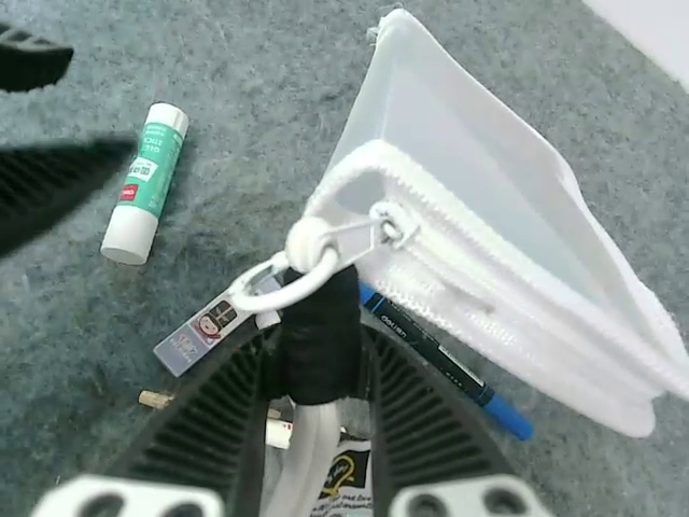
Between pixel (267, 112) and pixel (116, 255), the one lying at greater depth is pixel (267, 112).
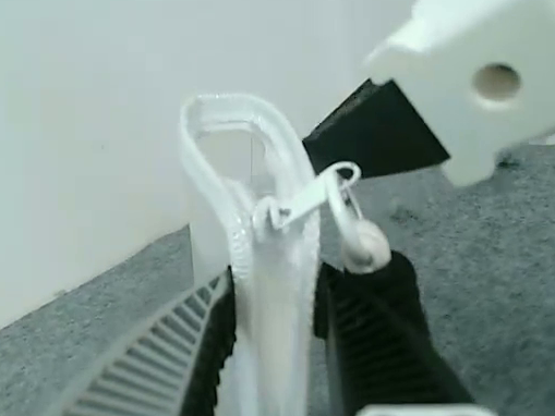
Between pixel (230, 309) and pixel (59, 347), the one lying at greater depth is pixel (59, 347).
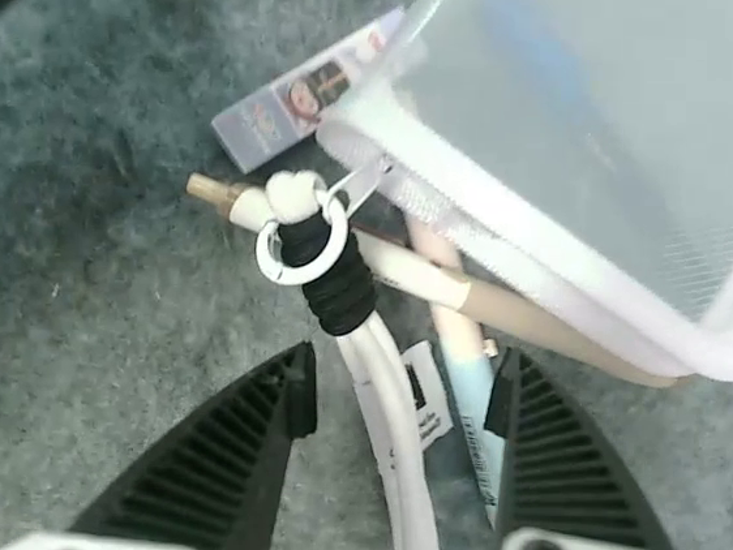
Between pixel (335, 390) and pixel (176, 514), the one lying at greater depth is pixel (335, 390).
